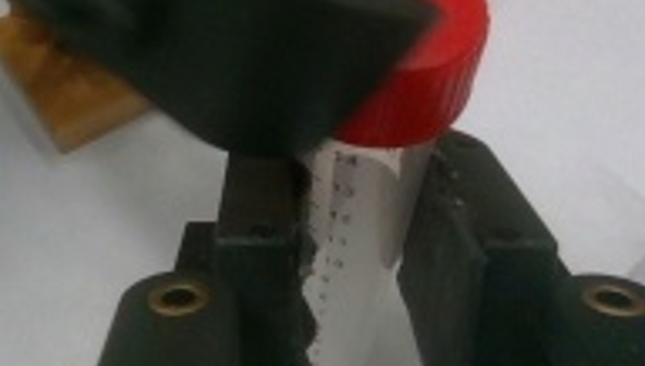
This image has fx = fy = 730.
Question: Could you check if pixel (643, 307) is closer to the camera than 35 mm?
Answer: No

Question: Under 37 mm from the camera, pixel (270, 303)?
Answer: No

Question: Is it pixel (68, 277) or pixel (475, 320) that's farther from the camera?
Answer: Pixel (68, 277)

